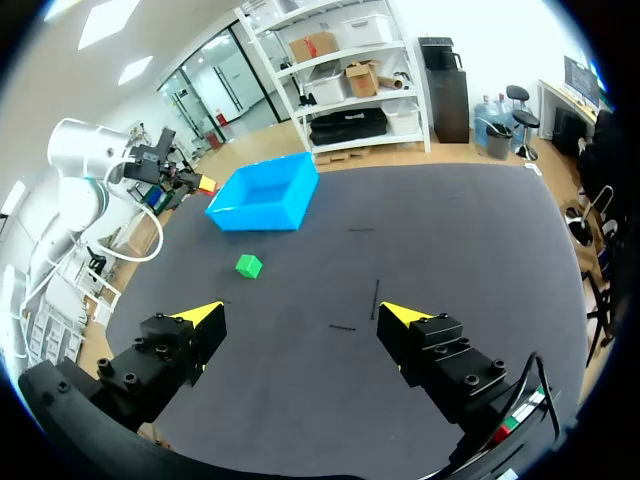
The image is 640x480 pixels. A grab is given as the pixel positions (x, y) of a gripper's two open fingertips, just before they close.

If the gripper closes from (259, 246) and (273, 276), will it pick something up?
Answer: No

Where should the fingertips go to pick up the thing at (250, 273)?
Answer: [[244, 286], [260, 253]]

